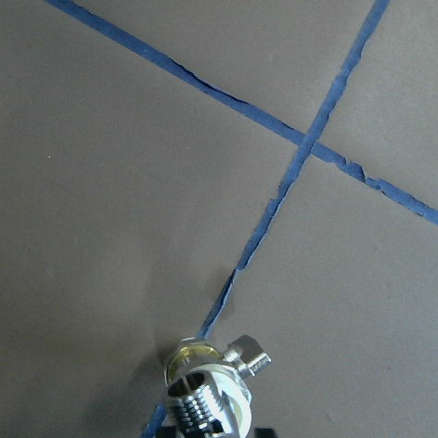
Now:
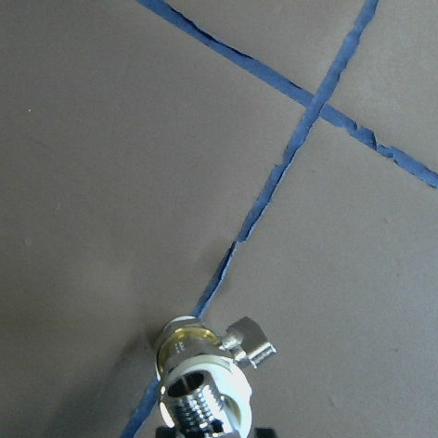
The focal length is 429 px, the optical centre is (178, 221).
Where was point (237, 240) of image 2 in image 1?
[237, 268]
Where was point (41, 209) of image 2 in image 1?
[61, 243]
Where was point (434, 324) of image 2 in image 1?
[425, 343]
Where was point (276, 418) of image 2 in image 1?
[277, 432]
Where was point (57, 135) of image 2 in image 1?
[75, 178]
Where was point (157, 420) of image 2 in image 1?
hidden
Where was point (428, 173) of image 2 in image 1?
[415, 203]
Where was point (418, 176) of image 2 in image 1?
[406, 206]
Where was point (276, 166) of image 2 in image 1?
[271, 200]
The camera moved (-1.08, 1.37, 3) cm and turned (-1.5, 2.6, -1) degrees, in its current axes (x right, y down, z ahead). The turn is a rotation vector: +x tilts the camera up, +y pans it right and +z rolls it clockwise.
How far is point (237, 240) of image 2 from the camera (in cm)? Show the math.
Same point in image 1: (237, 268)
Lens distortion: small
Without the rotation = (237, 268) rotated by (1.5, -2.6, 1) degrees = (216, 257)
Disparity in x = 216 - 237 = -21 px
Pixels from centre = 216 - 178 = 38 px
Depth = (focal length * move right - pixels from centre * move ahead) / disparity = (429 * (-1.08) - 38 * 3) / (-21) = (-463.32 - 114) / (-21) = -577.32 / (-21) = 27.5 cm
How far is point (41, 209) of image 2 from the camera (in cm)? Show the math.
Same point in image 1: (61, 243)
Lens distortion: small
Without the rotation = (61, 243) rotated by (1.5, -2.6, 1) degrees = (40, 230)
Disparity in y = 230 - 209 = 21 px
Pixels from centre = 230 - 221 = 9 px
Depth = (focal length * move down - pixels from centre * move ahead) / disparity = (429 * 1.37 - 9 * 3) / 21 = (587.73 - 27) / 21 = 560.73 / 21 = 26.7 cm
